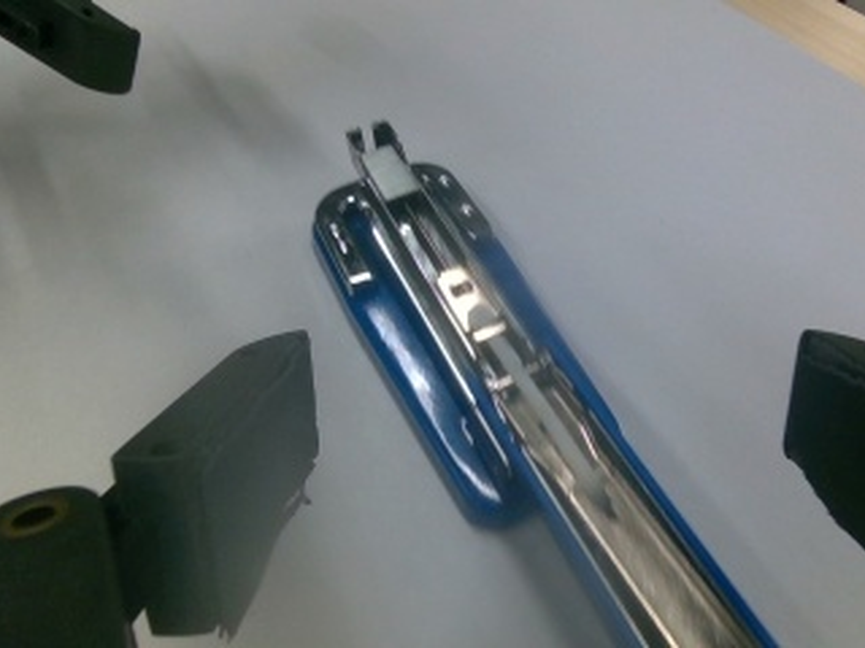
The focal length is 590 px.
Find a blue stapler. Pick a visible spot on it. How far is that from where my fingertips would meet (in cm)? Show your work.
Where the fingertips would meet: pixel (542, 357), depth: about 11.2 cm
Blue stapler: pixel (520, 433), depth: about 14.0 cm
Forward = object depth - fingertip depth = 14.0 - 11.2 = 2.8 cm
Right of the fingertips: about -0.3 cm
Down from the fingertips: about 2.0 cm
Straight-line distance = sqrt(forward^2 + right^2 + down^2) = sqrt(2.8^2 + (-0.3)^2 + 2.0^2) = 3.5 cm
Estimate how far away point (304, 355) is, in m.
0.090
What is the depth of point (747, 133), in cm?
25.8
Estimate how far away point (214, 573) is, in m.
0.065
